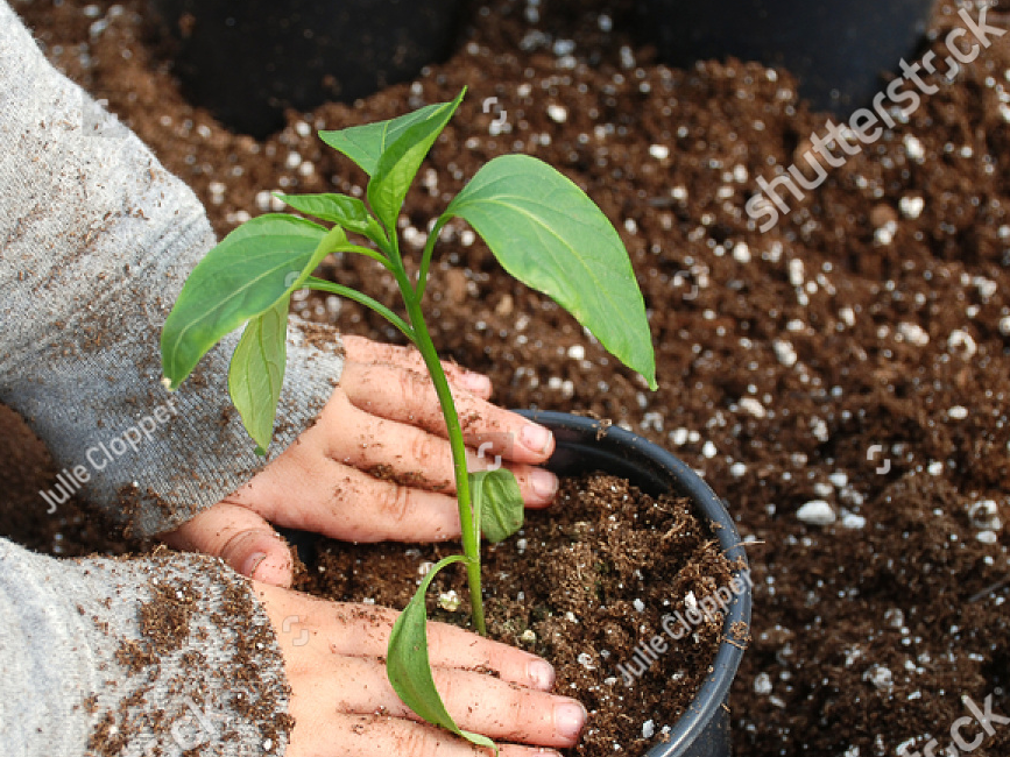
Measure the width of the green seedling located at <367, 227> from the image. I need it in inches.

approximately 5.0 in

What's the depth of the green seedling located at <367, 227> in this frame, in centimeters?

approximately 51.0 cm

